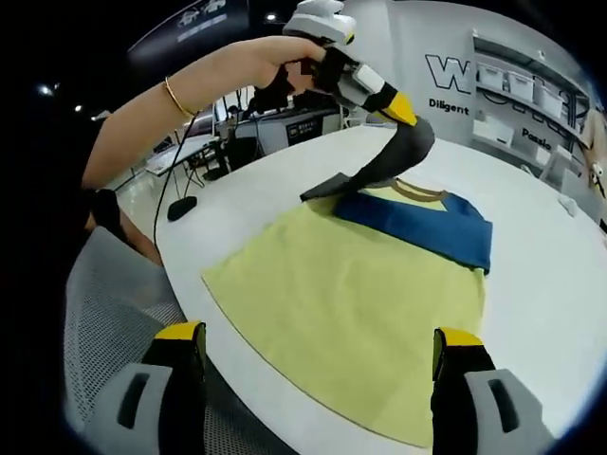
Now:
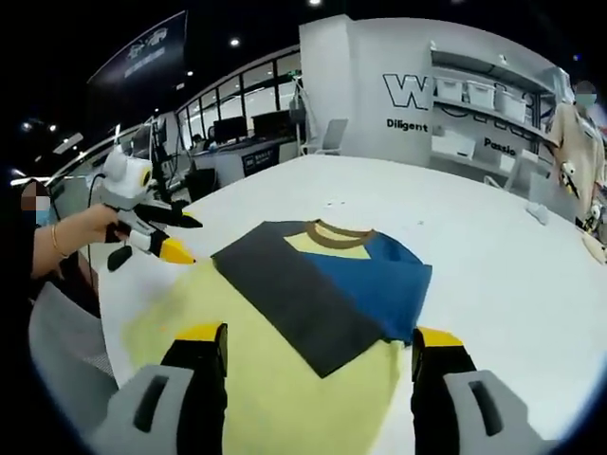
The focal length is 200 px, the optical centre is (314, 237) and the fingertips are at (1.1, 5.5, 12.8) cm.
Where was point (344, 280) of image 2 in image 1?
[431, 224]
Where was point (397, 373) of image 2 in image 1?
[483, 293]
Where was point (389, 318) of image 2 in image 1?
[470, 253]
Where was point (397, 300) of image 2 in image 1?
[473, 243]
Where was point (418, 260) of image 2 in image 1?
[482, 217]
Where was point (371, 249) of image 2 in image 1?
[447, 204]
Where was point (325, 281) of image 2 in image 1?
[417, 223]
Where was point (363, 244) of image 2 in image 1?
[440, 199]
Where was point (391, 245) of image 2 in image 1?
[462, 204]
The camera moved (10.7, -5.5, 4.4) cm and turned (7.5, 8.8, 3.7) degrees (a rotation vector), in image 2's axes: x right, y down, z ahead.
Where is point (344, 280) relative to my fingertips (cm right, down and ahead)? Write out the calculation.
Match in image 1: (431, 224)
Lens distortion: too large to triangulate
Estimated depth ~ 28.1 cm
Right of the camera ~ 4.4 cm
Down from the camera ~ 6.2 cm
From the fingertips = (right, down, depth) - fingertips = (4.4, 6.2, 28.1) - (1.1, 5.5, 12.8) = (3.3, 0.7, 15.3) cm
Between the fingers? no
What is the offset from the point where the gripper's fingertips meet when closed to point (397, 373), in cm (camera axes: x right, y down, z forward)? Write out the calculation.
Match in image 1: (483, 293)
Lens distortion: too large to triangulate
Estimated depth ~ 16.0 cm
Right of the camera ~ 8.7 cm
Down from the camera ~ 14.1 cm
From the fingertips = (right, down, depth) - fingertips = (8.7, 14.1, 16.0) - (1.1, 5.5, 12.8) = (7.6, 8.6, 3.2) cm
Between the fingers? no
